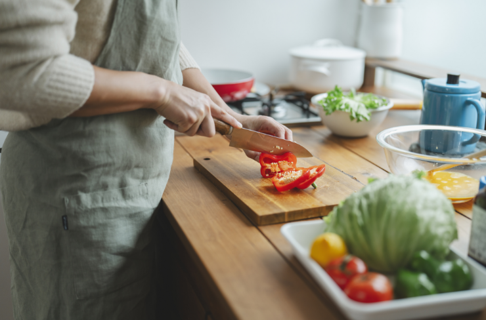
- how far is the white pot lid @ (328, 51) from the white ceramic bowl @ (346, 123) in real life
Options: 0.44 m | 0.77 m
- 0.44 m
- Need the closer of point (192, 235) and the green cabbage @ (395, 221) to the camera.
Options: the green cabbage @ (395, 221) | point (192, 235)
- the green cabbage @ (395, 221)
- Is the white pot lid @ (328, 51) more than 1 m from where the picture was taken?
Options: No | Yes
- Yes
